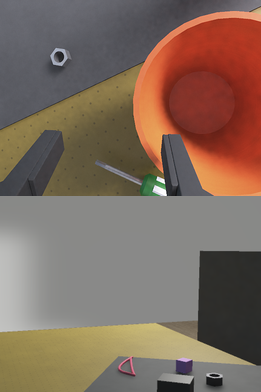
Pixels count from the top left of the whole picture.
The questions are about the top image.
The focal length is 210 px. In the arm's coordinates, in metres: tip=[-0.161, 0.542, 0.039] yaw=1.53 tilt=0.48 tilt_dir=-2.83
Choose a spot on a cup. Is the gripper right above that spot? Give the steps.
Cup: pixel (207, 99)
Going straight down, the gripper lands at: (143, 119)
Error right in the image ~ 0.055 m
Error up in the image ~ 0.019 m
Image right, in the arm's axes = (cos(yaw), sin(yaw)) = (cos(1.53), sin(1.53)) = (0.041, 0.999)
Image up, in the arm's axes = (-sin(yaw), cos(yaw)) = (-0.999, 0.041)
Move = error right * image right + error up * image up = 0.055 * (0.041, 0.999) + 0.019 * (-0.999, 0.041) = (-0.017, 0.056) m
New position = tip + move = (-0.161, 0.542) + (-0.017, 0.056) = (-0.178, 0.598) m
Length of the move = sqrt((-0.017)**2 + 0.056**2) = 0.059 m
Lined up (within 0.02 m)? 0.059 >= 0.02, so no
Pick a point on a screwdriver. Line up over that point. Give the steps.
Screwdriver: pixel (147, 185)
Going straight down, the gripper lands at: (143, 119)
Error right in the image ~ 0.008 m
Error up in the image ~ -0.053 m
Image right, in the arm's axes = (cos(yaw), sin(yaw)) = (cos(1.53), sin(1.53)) = (0.041, 0.999)
Image up, in the arm's axes = (-sin(yaw), cos(yaw)) = (-0.999, 0.041)
Move = error right * image right + error up * image up = 0.008 * (0.041, 0.999) + (-0.053) * (-0.999, 0.041) = (0.053, 0.006) m
New position = tip + move = (-0.161, 0.542) + (0.053, 0.006) = (-0.108, 0.548) m
Length of the move = sqrt(0.053**2 + 0.006**2) = 0.053 m
Lined up already (within 0.02 m)? 0.053 >= 0.02, so no
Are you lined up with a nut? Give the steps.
Nut: pixel (56, 55)
Going straight down, the gripper lands at: (143, 119)
Error right in the image ~ -0.086 m
Error up in the image ~ 0.059 m
Image right, in the arm's axes = (cos(yaw), sin(yaw)) = (cos(1.53), sin(1.53)) = (0.041, 0.999)
Image up, in the arm's axes = (-sin(yaw), cos(yaw)) = (-0.999, 0.041)
Move = error right * image right + error up * image up = -0.086 * (0.041, 0.999) + 0.059 * (-0.999, 0.041) = (-0.062, -0.083) m
New position = tip + move = (-0.161, 0.542) + (-0.062, -0.083) = (-0.223, 0.459) m
Length of the move = sqrt((-0.062)**2 + (-0.083)**2) = 0.104 m
Lined up (within 0.02 m)? 0.104 >= 0.02, so no
